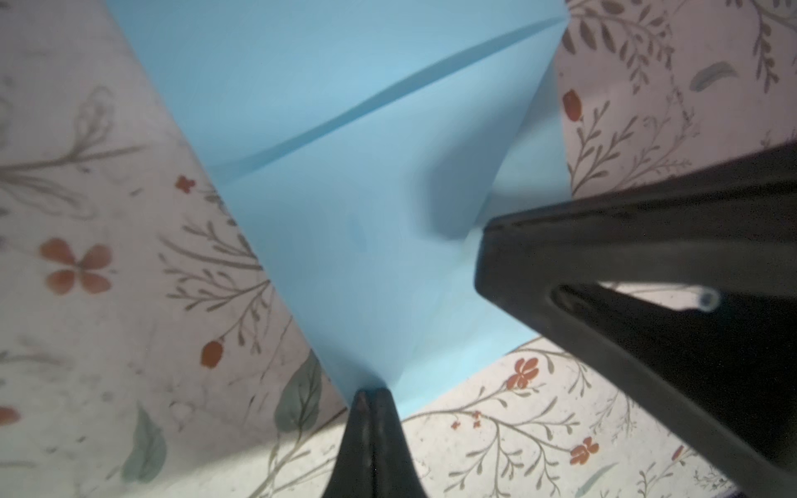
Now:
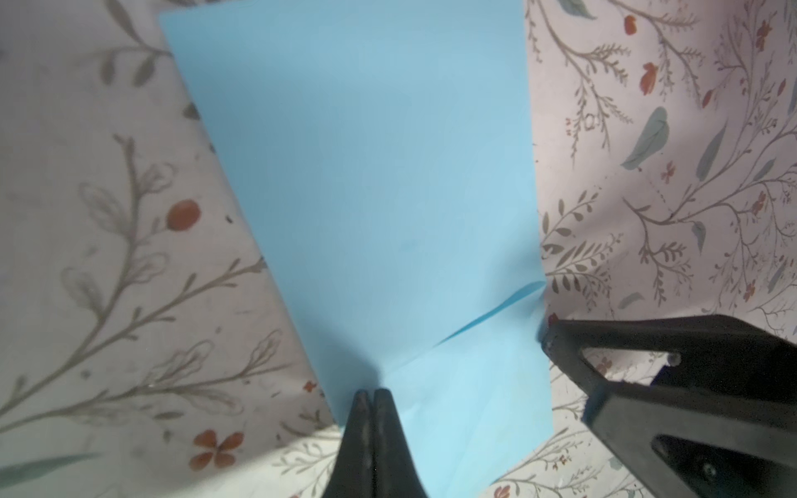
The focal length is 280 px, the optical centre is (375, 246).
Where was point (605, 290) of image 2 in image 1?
[660, 57]
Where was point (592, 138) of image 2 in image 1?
out of view
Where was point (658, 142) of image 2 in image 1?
out of view
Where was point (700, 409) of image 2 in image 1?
moved
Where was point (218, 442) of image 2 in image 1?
[77, 257]
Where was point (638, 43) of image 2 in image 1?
out of view
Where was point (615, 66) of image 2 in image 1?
out of view
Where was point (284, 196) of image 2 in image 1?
out of view
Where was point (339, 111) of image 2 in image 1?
out of view
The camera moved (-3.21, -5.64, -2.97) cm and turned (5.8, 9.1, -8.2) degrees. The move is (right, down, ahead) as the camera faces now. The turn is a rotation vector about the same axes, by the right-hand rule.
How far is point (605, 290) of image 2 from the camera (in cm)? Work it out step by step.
In image 1: (660, 57)
Lens distortion: small, but non-square pixels can throw off triangulation
Estimated depth ≈ 14.1 cm
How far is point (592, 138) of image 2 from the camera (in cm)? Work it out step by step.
In image 1: out of view, so can't triangulate
Estimated depth ≈ 11.3 cm
